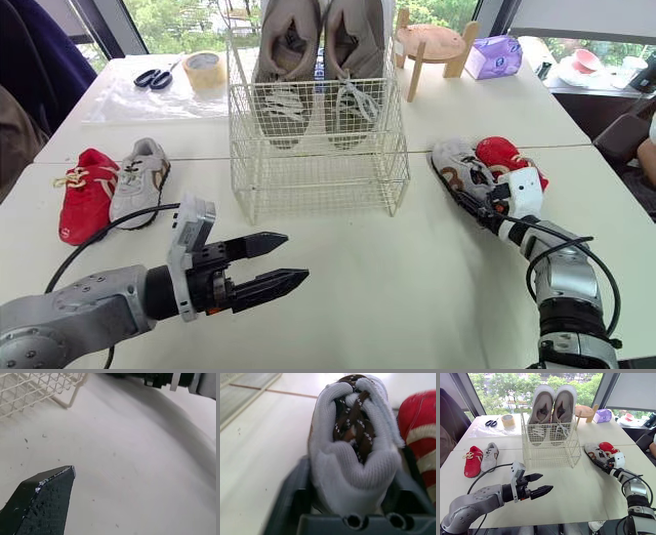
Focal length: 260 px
Which has the larger depth value, point column 149, row 406 or point column 104, row 444?
Answer:
point column 149, row 406
Point column 104, row 476 or point column 58, row 517, which one's closer?
Answer:
point column 58, row 517
Is point column 193, row 379 further back in the scene than point column 26, row 437? Answer yes or no.
Answer:
Yes.
Estimate the distance from the camera to point column 87, row 408. In m, please.
Answer:
0.311
In three-dimensional space, how far apart are point column 149, row 406 and point column 87, row 408 in m?
Answer:
0.120
